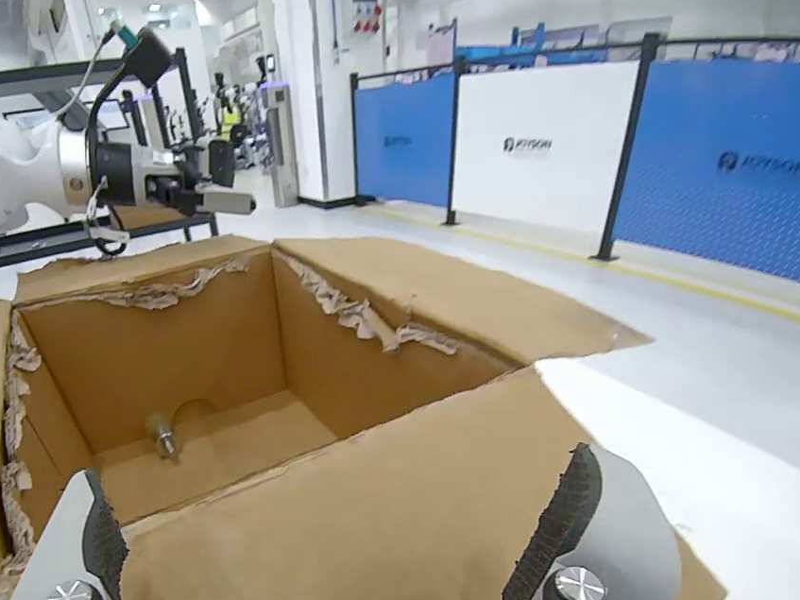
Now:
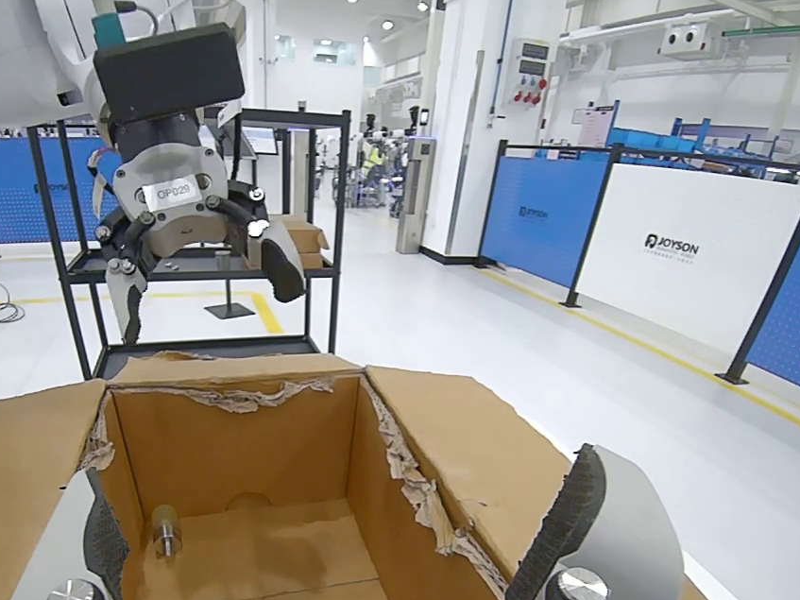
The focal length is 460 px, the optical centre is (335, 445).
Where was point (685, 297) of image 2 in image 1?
[551, 193]
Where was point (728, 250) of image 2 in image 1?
[577, 138]
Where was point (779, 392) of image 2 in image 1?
[647, 259]
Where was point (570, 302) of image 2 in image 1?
[450, 221]
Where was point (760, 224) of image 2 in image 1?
[600, 106]
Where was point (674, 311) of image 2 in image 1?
[545, 208]
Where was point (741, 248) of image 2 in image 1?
[590, 135]
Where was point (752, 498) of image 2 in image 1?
[639, 352]
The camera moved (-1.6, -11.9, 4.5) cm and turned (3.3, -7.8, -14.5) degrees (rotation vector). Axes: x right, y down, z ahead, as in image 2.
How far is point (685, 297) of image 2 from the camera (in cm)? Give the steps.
In image 1: (551, 193)
Lens distortion: too large to triangulate
Depth ≈ 265.7 cm
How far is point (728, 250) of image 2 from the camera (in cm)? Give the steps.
In image 1: (577, 138)
Lens distortion: too large to triangulate
Depth ≈ 238.4 cm
